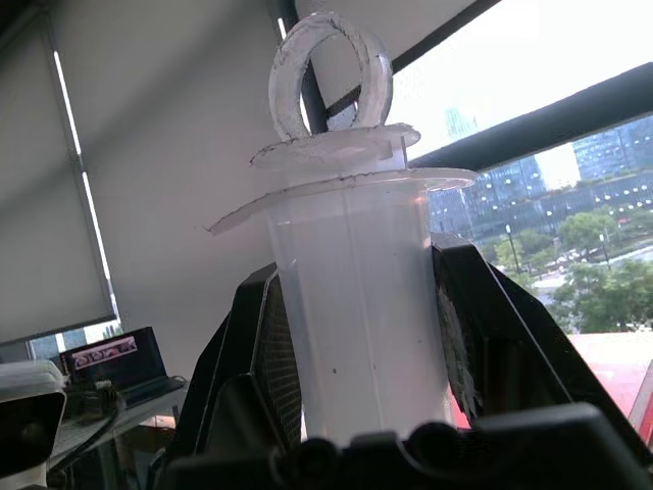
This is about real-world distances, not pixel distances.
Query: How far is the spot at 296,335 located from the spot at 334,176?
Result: About 0.035 metres
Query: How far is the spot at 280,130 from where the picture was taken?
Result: About 0.088 metres
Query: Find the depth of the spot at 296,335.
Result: About 0.088 metres
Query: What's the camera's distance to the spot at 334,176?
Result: About 0.080 metres
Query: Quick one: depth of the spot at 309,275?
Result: About 0.082 metres
